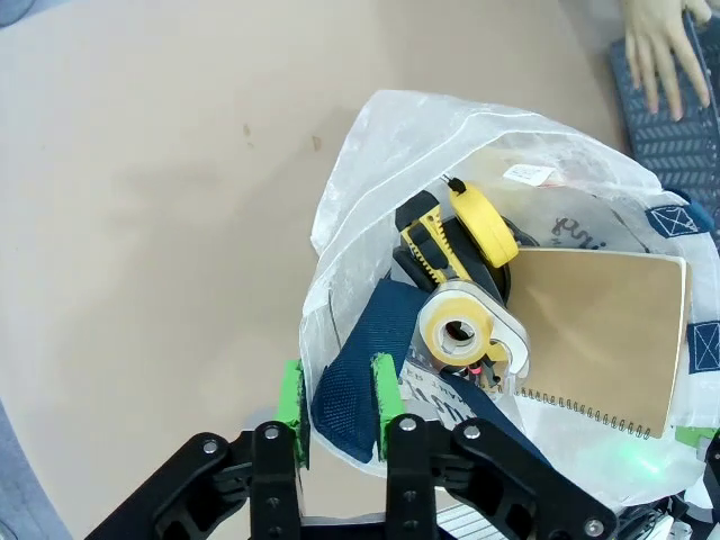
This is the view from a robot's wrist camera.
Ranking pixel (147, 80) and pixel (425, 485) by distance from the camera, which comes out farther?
Pixel (147, 80) is farther.
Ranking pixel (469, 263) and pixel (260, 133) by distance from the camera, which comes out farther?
Pixel (260, 133) is farther.
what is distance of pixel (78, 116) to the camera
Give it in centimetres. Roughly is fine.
Looks like 28 centimetres.
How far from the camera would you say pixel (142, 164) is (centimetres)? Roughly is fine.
Estimated at 30 centimetres.
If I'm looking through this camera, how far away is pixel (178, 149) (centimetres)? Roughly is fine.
30 centimetres or so.
